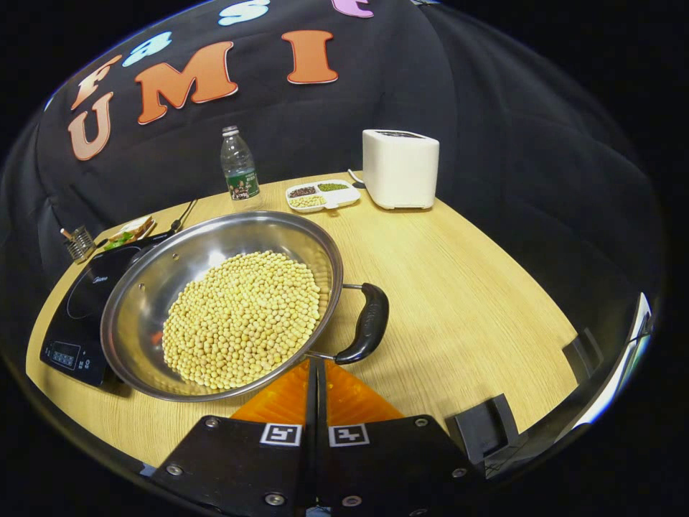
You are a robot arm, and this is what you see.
Query: Tell me the distance between the camera and the divided tray. A rough figure will do. Spell it out.
Result: forty-nine centimetres
Query: The point at (394, 312) is how far from the point at (344, 430)? A rough figure will do. Spell it out.
Result: nineteen centimetres
Query: Find the distance between the steel pot at (145, 288) and the camera. A rough figure will do. Spell it out.
Result: twenty-one centimetres
Query: Is a wooden table visible?
Result: yes
Query: I'd like the distance from the camera to the point at (229, 301). A rough figure will do. Spell it out.
Result: twenty-four centimetres
Query: Give the pixel coordinates of a white appliance.
Result: (399, 169)
